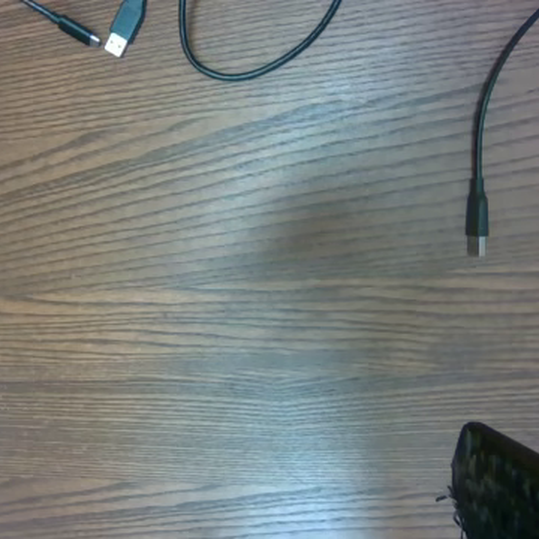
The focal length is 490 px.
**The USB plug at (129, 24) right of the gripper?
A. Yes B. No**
B. No

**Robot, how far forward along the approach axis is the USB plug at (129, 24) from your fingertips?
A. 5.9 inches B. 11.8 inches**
B. 11.8 inches

